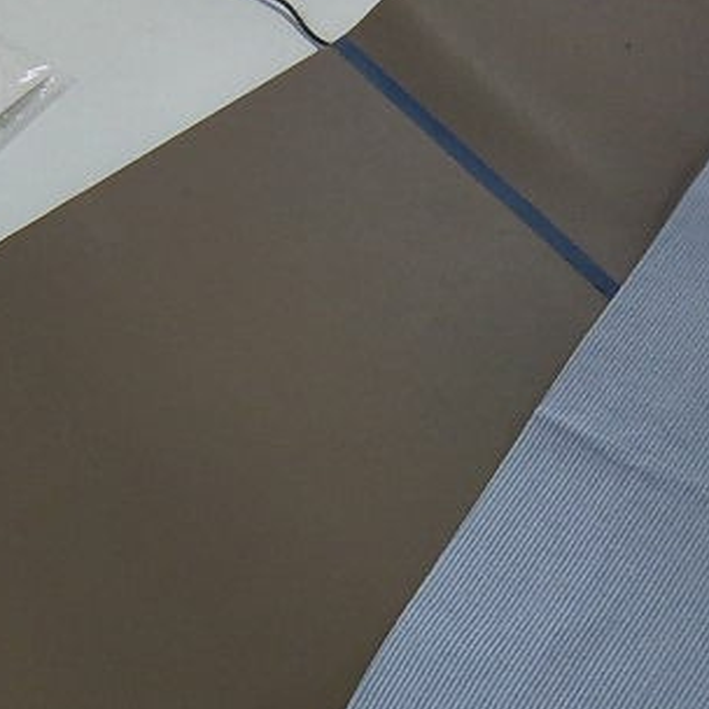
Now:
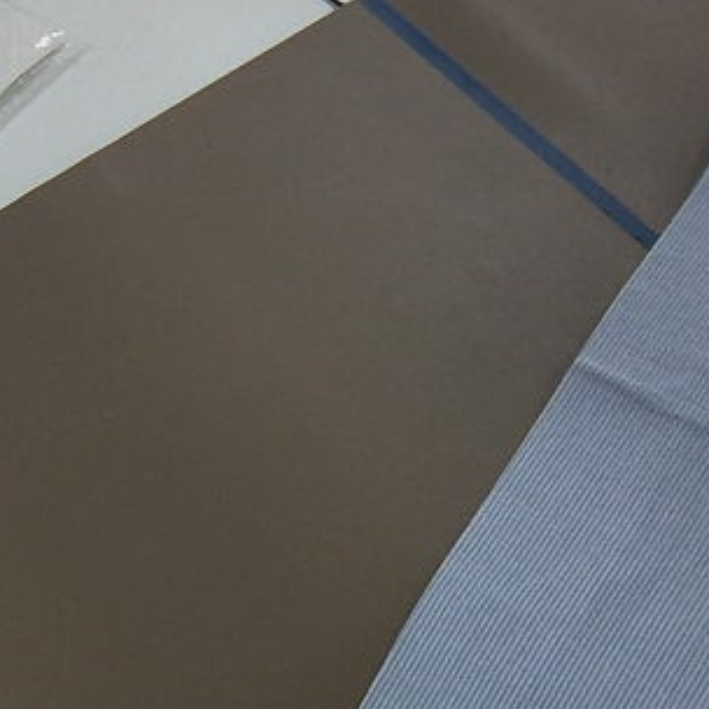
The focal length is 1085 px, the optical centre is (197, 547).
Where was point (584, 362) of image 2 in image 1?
[544, 412]
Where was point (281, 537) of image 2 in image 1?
[249, 583]
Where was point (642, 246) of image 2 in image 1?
[604, 296]
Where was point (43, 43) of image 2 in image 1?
[27, 77]
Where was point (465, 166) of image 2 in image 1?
[433, 215]
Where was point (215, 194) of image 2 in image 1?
[190, 240]
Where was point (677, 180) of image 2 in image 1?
[639, 231]
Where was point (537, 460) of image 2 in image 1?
[497, 509]
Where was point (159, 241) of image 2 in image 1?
[135, 286]
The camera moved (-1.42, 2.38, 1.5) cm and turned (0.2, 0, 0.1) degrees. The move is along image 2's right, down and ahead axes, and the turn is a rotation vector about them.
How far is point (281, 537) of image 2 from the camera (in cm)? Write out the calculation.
Same point in image 1: (249, 583)
Lens distortion: small
With the camera's turn undone = (249, 583) rotated by (-0.2, 0, -0.1) degrees = (249, 587)
Parallax in y = 587 - 537 = 50 px
Pixels from centre = 587 - 547 = 40 px
Depth = (focal length × move down - pixels from centre × move ahead) / parallax = (1085 × 2.38 - 40 × 1.5) / 50 = (2582.3 - 60) / 50 = 2522.3 / 50 = 50.4 cm
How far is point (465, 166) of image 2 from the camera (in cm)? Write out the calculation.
Same point in image 1: (433, 215)
Lens distortion: small
With the camera's turn undone = (433, 215) rotated by (-0.2, 0, -0.1) degrees = (432, 219)
Parallax in y = 219 - 166 = 53 px
Pixels from centre = 219 - 547 = -328 px
Depth = (focal length × move down - pixels from centre × move ahead) / parallax = (1085 × 2.38 - (-328) × 1.5) / 53 = (2582.3 - (-492)) / 53 = 3074.3 / 53 = 58.0 cm
